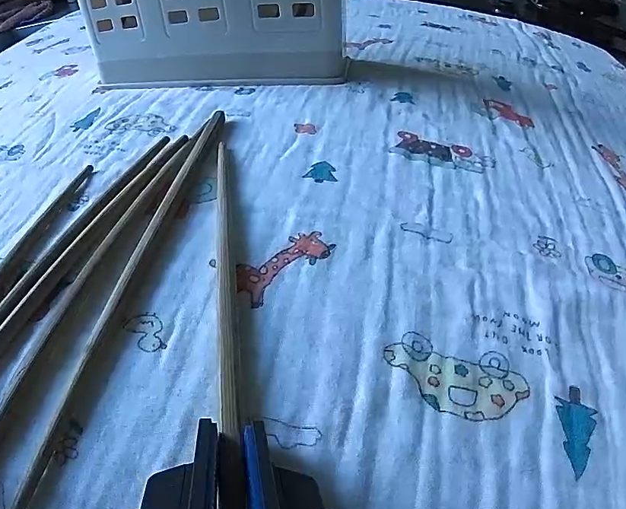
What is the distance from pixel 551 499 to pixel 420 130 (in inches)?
8.10

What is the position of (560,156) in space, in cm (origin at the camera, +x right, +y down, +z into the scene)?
(15.4, -6.3, 25.6)

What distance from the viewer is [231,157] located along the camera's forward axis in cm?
23.8

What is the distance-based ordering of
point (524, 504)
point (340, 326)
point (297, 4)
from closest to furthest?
point (524, 504) < point (340, 326) < point (297, 4)

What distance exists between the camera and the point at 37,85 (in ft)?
1.195

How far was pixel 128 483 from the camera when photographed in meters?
0.114

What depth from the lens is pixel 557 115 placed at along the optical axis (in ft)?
0.987

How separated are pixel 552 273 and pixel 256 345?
12.7cm

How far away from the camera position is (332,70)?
0.308 m

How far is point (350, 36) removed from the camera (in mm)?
398

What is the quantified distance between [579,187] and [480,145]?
0.206 ft

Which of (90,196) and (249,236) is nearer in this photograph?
(249,236)

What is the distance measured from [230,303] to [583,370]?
0.432 ft

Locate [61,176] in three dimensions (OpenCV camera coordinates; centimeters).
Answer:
(-13.8, -4.8, 23.5)

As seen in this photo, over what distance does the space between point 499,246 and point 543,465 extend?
0.315 ft

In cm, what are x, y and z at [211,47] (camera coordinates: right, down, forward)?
(-6.4, -14.5, 29.8)

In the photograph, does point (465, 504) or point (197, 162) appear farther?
point (197, 162)

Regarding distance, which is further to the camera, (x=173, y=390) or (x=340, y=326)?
(x=340, y=326)

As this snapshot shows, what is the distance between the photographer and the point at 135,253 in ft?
0.580

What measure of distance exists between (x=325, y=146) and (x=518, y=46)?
12.57 inches

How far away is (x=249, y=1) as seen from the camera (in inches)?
10.77

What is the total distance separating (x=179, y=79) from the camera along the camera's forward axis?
317 millimetres

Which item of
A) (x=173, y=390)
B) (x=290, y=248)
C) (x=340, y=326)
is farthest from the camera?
(x=290, y=248)
